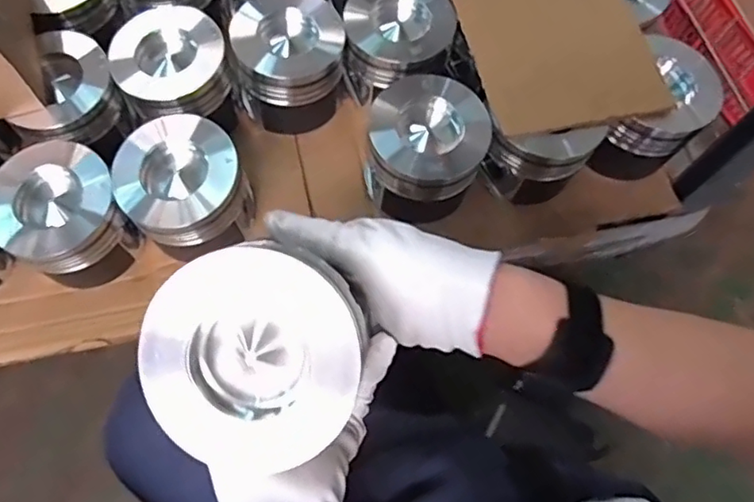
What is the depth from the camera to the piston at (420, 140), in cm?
58.4
